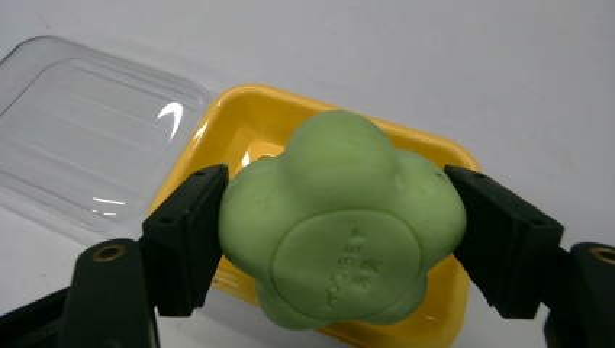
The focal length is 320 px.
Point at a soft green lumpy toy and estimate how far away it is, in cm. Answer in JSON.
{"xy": [343, 213], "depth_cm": 6.7}
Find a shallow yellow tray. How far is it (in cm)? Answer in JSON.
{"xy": [257, 112], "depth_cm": 16.2}
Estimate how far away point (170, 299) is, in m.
0.070
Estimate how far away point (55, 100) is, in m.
0.198
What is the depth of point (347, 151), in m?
0.067
